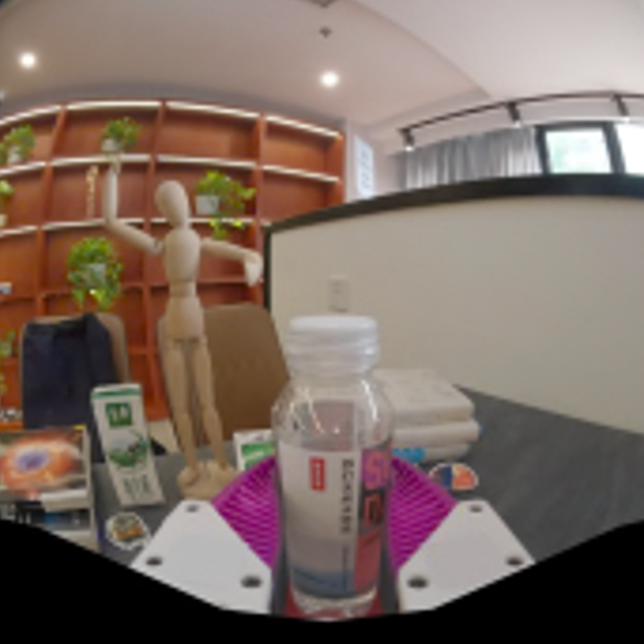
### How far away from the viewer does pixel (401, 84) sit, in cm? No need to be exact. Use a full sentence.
Relative to the camera, pixel (401, 84) sits at a depth of 192 centimetres.

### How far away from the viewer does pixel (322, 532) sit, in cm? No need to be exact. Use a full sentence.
Relative to the camera, pixel (322, 532) sits at a depth of 10 centimetres.

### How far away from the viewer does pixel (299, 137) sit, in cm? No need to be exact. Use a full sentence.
Relative to the camera, pixel (299, 137) sits at a depth of 248 centimetres.

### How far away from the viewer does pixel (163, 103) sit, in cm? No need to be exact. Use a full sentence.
Relative to the camera, pixel (163, 103) sits at a depth of 169 centimetres.

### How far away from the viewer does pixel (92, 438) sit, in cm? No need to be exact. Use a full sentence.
Relative to the camera, pixel (92, 438) sits at a depth of 60 centimetres.

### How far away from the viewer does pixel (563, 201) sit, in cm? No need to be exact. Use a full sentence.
Relative to the camera, pixel (563, 201) sits at a depth of 44 centimetres.

